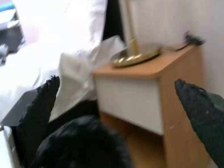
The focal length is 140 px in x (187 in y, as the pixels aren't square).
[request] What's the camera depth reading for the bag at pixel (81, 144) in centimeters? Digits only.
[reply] 38.9
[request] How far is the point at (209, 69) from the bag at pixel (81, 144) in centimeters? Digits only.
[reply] 64.4
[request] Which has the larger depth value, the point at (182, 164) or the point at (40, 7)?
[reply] point at (40, 7)
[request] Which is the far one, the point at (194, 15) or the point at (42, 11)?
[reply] point at (42, 11)
